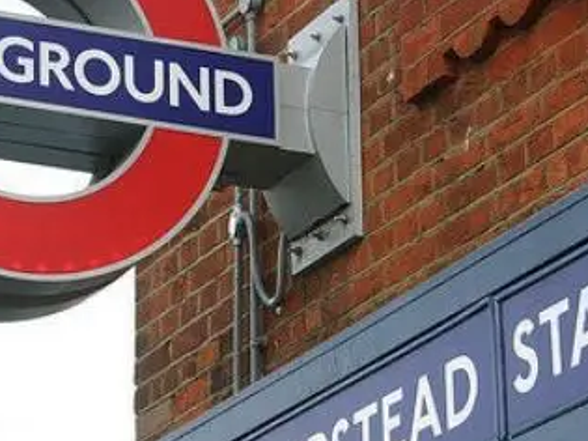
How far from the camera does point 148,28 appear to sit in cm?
739

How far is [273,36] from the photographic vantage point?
8.22 m

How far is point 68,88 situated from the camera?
711 cm

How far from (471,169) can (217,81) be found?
736 mm

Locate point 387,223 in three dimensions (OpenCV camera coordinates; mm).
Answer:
(255, 8, 7489)

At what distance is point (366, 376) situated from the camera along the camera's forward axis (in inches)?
218

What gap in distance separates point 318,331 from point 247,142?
642 millimetres

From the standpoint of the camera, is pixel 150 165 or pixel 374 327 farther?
pixel 150 165

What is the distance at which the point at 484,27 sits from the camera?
7124 mm

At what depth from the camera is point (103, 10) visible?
752 cm

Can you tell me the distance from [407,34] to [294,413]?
6.58 feet

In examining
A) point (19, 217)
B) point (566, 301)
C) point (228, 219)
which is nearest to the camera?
point (566, 301)

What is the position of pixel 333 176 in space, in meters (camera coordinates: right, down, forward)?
(0.11, -0.12, 7.54)

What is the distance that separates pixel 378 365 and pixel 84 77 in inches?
75.3

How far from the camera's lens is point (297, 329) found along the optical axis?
781cm

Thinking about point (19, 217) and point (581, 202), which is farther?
point (19, 217)

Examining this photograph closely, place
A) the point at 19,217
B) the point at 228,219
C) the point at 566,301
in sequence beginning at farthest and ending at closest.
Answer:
1. the point at 228,219
2. the point at 19,217
3. the point at 566,301

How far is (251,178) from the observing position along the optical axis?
7.63 meters

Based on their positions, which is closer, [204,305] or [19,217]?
[19,217]

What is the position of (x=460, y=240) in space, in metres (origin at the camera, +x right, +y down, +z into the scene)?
(0.43, 0.05, 7.10)

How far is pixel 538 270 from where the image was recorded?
5069 millimetres

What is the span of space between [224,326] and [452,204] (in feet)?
4.11

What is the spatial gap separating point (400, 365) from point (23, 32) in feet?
6.73
